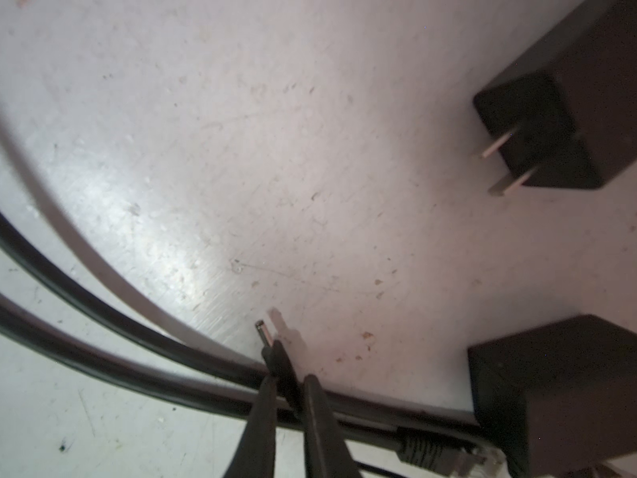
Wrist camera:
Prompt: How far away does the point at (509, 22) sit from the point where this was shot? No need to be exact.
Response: Roughly 4 inches from the viewpoint.

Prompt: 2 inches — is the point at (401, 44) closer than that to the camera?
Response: no

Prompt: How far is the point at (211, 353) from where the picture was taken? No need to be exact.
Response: 4 inches from the camera.

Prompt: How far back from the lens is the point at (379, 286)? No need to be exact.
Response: About 4 inches.

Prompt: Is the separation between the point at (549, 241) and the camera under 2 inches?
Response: no

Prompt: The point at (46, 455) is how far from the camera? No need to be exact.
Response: The camera is 4 inches from the point at (46, 455).

